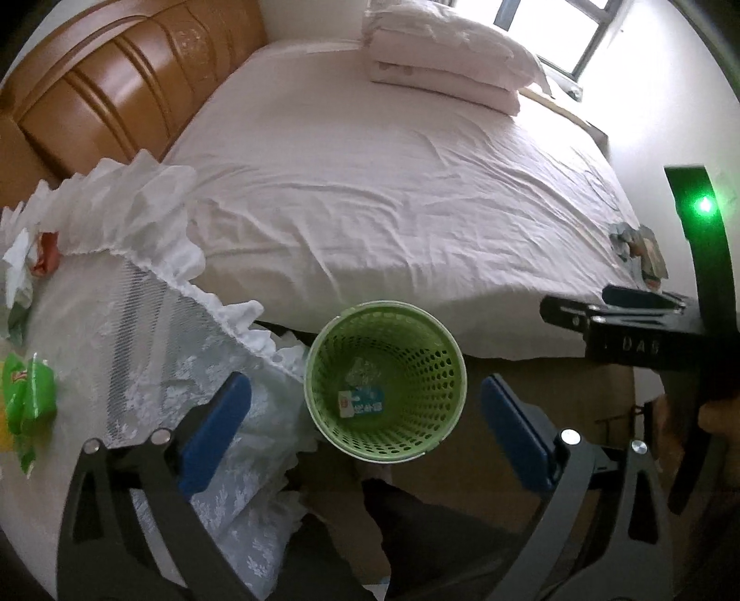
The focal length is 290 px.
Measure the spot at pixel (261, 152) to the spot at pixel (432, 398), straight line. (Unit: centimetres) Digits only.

70.9

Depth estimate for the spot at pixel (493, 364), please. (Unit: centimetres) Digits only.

98.8

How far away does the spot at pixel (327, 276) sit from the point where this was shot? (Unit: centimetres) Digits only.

52.2

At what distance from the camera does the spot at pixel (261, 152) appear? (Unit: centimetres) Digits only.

62.4

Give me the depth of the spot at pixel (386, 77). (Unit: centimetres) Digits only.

80.8

